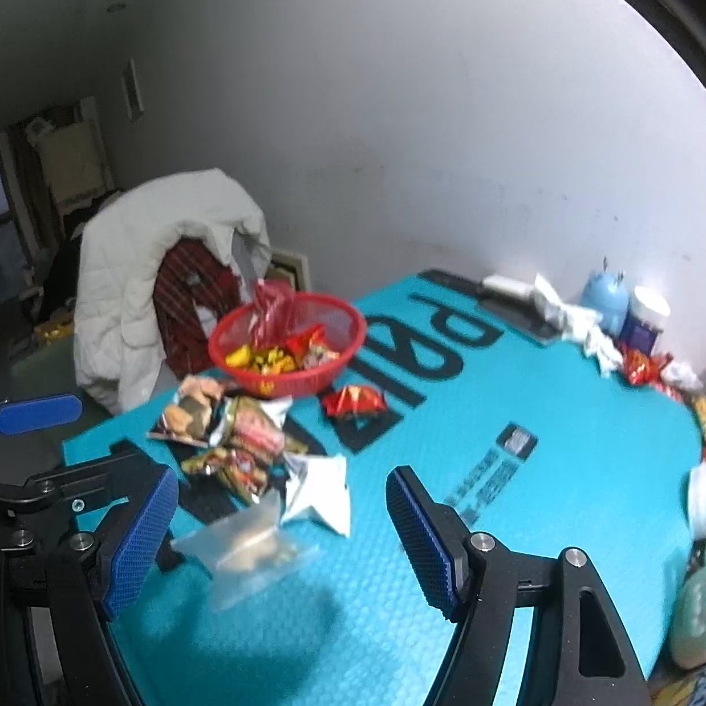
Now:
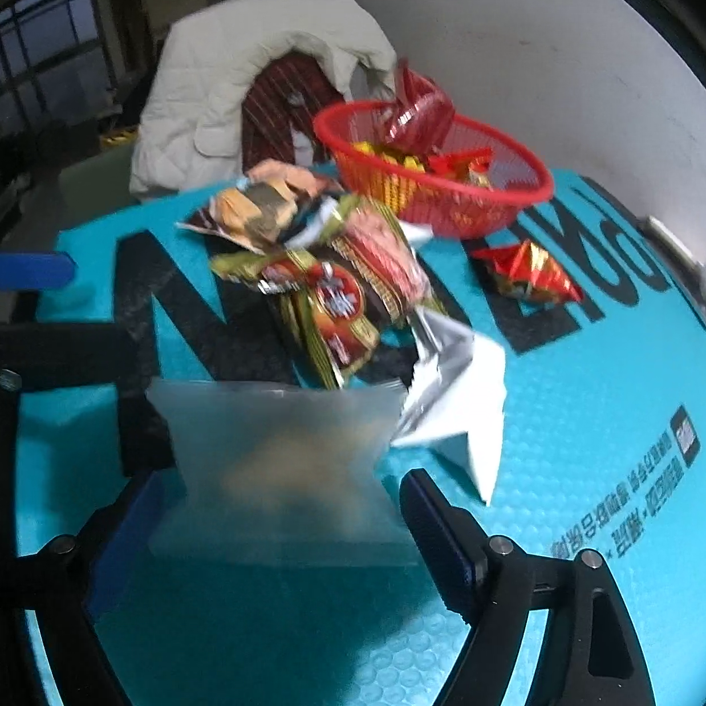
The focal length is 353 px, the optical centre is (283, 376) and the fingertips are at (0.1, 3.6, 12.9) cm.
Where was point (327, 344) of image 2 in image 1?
[245, 486]
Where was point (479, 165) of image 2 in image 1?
[316, 338]
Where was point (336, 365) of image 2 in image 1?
[252, 494]
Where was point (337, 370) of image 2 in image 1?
[254, 495]
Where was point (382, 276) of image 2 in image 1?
[259, 447]
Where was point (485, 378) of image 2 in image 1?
[318, 478]
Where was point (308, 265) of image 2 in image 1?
[225, 455]
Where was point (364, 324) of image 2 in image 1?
[258, 472]
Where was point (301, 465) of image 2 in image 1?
[248, 544]
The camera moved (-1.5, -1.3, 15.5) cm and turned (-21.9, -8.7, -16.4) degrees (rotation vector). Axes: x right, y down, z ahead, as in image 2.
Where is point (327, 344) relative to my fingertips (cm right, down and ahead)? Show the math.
Same point in image 1: (245, 486)
Lens distortion: too large to triangulate
Depth by eye ≈ 12.8 cm
Right of the camera = (x − centre x) × depth / focal length = (327 − 283) × 12.8 / 353 = 1.6 cm
Down from the camera = (y − centre y) × depth / focal length = (344 − 376) × 12.8 / 353 = -1.2 cm
From the fingertips = (right, down, depth) − fingertips = (1.6, -1.2, 12.8) − (0.1, 3.6, 12.9) = (1.5, -4.8, -0.1) cm
Would closing now pinch that exact spot? no
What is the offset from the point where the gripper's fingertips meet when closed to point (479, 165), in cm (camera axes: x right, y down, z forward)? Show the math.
Same point in image 1: (316, 338)
Lens distortion: too large to triangulate
Depth by eye ≈ 18.9 cm
Right of the camera ≈ 14.0 cm
Down from the camera ≈ -15.0 cm
From the fingertips = (right, down, depth) − fingertips = (14.0, -15.0, 18.9) − (0.1, 3.6, 12.9) = (13.9, -18.6, 6.0) cm
Would closing now pinch that exact spot? no
